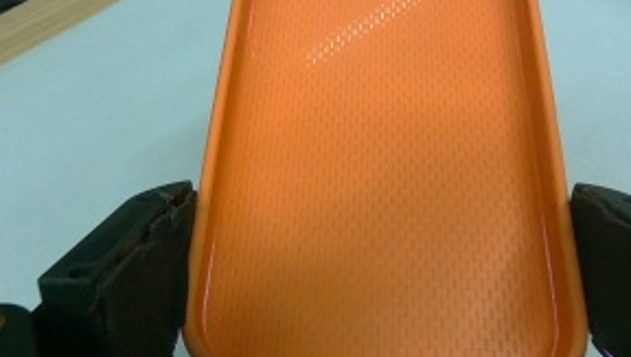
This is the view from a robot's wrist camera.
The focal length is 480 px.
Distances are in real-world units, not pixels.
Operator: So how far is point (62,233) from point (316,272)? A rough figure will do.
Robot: Around 19 cm, point to point.
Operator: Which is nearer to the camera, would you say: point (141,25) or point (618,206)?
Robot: point (618,206)
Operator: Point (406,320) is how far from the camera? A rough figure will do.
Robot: It's about 8 cm away.
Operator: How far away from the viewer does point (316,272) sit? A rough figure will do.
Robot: 9 cm, roughly.
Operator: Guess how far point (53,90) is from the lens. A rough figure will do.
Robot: It's roughly 28 cm from the lens.
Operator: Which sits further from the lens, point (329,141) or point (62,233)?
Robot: That would be point (62,233).
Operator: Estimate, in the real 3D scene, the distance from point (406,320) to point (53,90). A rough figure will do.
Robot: 28 cm
